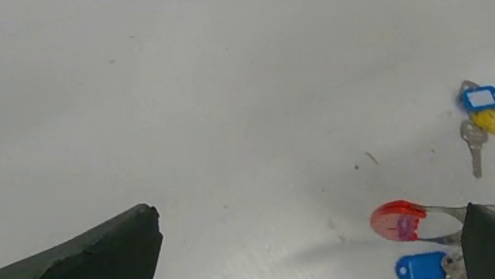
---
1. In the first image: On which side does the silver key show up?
right
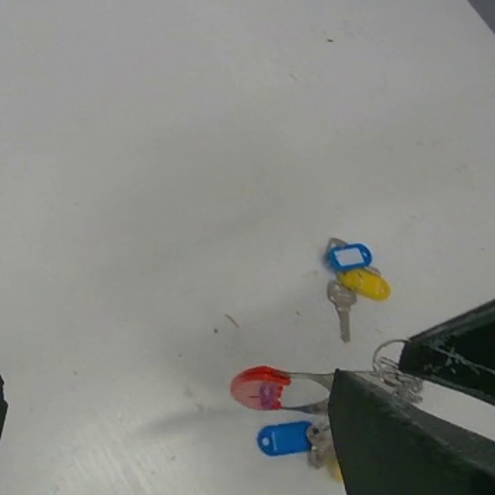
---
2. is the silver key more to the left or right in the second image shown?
right
